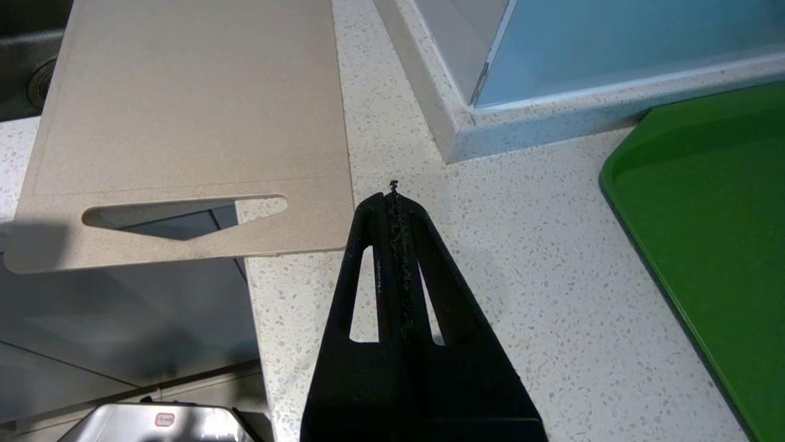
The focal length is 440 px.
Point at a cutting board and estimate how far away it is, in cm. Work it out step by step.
Location: (196, 92)
Edge pixels: (39, 125), (343, 103)
Size in pixels = √((343 - 39)² + (125 - 103)²) = 305 px
Physical size ≈ 25.3 cm
Distance = focal length × physical size / size in pixels = 440 × 25.3 / 305 = 36.5 cm
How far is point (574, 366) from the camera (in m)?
0.293
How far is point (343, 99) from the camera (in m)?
0.392
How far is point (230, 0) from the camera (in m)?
0.450
